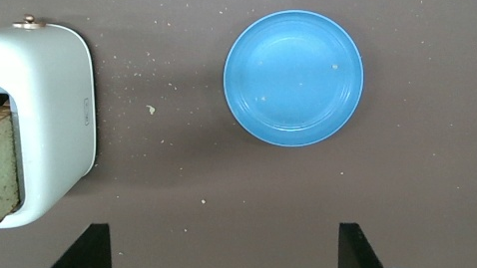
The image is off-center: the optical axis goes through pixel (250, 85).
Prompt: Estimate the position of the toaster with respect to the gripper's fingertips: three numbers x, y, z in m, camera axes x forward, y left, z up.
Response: (0.245, 0.223, 0.083)

